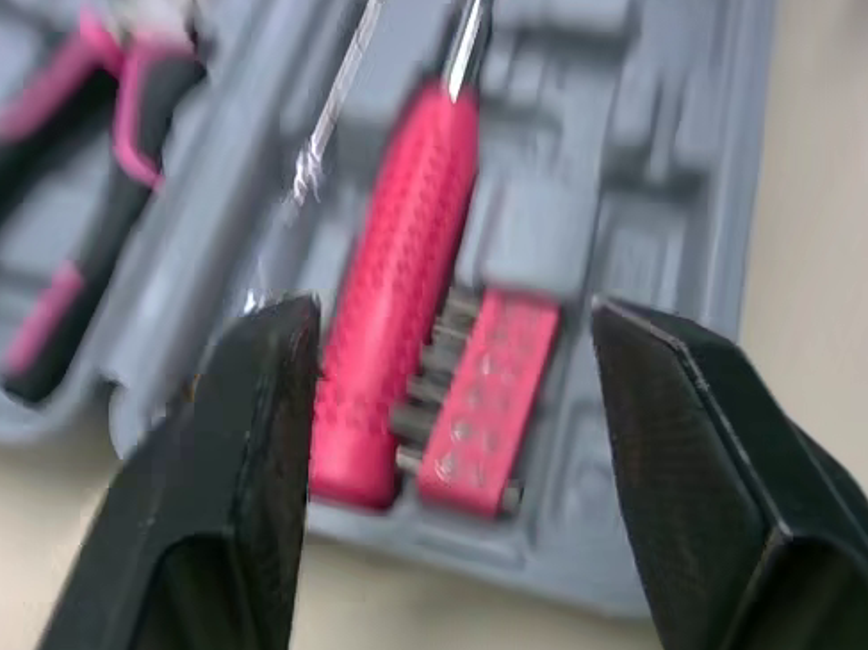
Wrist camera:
lens-to-hammer handle at <385, 292> distance ... 6.3 in
camera depth of the pink bit holder at <482, 398> ... 5.8 in
gripper opening for the pink bit holder at <482, 398> ... 0.7 in
